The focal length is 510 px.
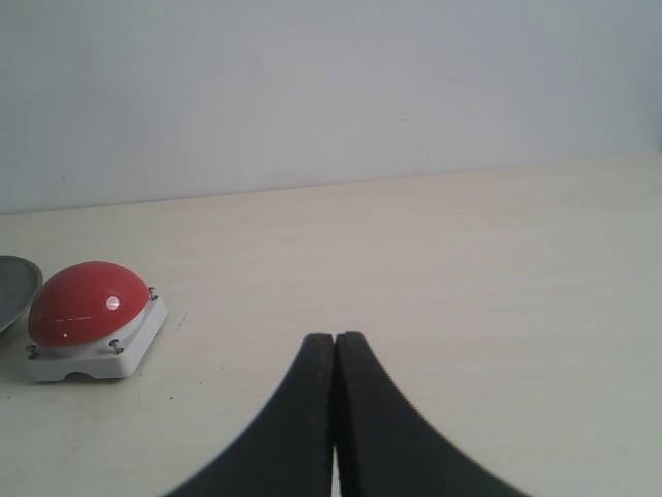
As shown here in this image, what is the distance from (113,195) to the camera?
692 mm

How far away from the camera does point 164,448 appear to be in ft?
1.117

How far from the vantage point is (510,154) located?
67.0cm

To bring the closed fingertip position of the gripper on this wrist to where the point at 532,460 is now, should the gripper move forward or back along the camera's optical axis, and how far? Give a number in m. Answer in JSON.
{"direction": "forward", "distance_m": 0.187}

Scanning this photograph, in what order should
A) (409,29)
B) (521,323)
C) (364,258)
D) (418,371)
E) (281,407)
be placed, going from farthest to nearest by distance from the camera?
(409,29) > (364,258) > (521,323) > (418,371) > (281,407)

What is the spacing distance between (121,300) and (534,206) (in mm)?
441

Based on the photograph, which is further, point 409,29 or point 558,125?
point 558,125

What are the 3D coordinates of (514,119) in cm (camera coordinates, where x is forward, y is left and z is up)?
(64.5, -23.3, 13.7)

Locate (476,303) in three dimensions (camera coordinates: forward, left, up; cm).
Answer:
(44.1, -12.7, -6.5)

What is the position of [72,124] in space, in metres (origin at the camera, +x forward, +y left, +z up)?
(0.641, 0.319, 0.129)

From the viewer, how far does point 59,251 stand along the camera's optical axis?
1.949 ft

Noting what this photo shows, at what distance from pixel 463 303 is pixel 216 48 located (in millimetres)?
400

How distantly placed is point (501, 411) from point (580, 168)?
0.426 meters

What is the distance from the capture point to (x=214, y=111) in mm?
634

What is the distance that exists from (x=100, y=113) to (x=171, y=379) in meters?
0.385

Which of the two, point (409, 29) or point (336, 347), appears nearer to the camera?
point (336, 347)

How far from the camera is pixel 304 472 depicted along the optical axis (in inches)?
2.57

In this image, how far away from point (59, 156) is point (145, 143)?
114 millimetres

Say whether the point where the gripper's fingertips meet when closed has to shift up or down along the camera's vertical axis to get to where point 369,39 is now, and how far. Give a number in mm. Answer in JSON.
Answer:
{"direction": "up", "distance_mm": 252}

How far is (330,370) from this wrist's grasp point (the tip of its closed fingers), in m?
0.024

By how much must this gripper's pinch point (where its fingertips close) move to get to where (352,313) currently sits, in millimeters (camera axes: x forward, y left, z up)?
(324, -19, -40)

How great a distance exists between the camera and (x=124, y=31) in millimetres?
585

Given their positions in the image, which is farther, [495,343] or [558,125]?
[558,125]

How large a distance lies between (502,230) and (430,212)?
8.4cm

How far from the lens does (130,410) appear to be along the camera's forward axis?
0.372 meters

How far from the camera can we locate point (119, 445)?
1.134 feet

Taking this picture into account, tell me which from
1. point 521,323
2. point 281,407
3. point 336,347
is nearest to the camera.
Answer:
point 281,407
